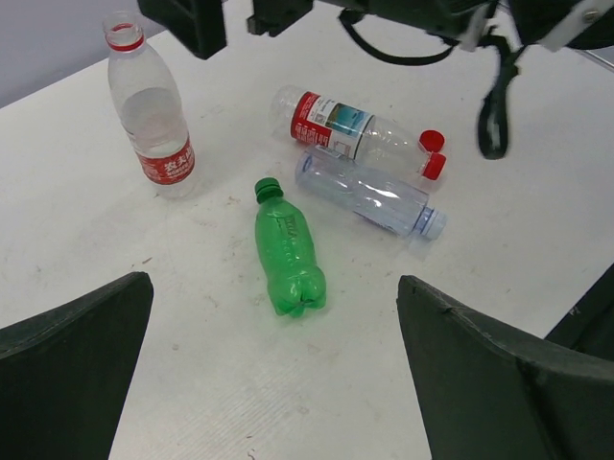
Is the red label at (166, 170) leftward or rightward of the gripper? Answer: My answer: left.
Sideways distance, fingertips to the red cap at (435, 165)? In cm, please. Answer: Maybe 17.7cm to the right.
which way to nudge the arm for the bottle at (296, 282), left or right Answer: For the bottle at (296, 282), it's right.
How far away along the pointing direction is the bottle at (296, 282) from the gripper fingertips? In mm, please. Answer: Something like 142mm.
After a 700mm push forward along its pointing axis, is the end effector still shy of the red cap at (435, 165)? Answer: nope
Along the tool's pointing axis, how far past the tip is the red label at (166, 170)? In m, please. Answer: Roughly 0.264m.
